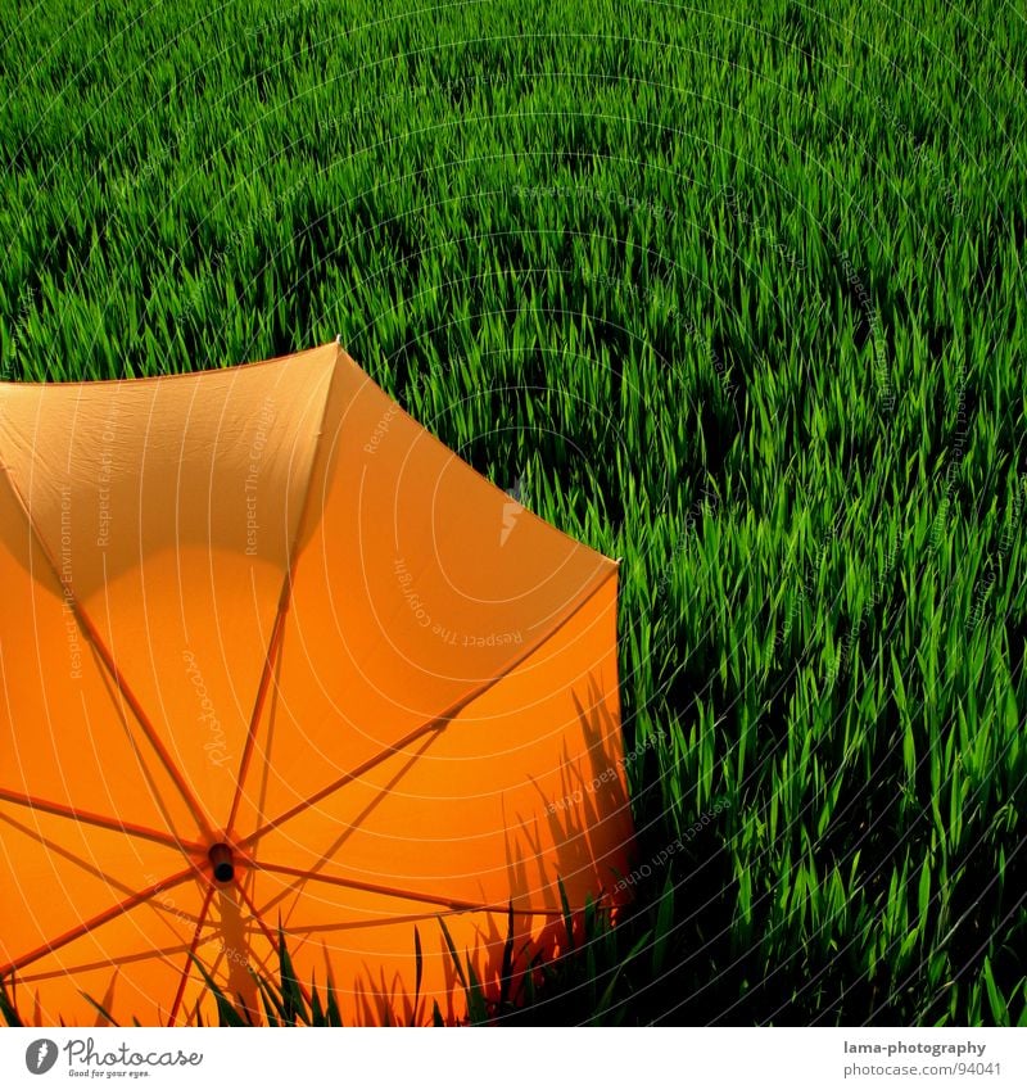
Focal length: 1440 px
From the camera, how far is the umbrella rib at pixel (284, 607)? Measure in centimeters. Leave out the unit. 152.2
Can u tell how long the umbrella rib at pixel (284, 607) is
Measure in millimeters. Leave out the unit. 520
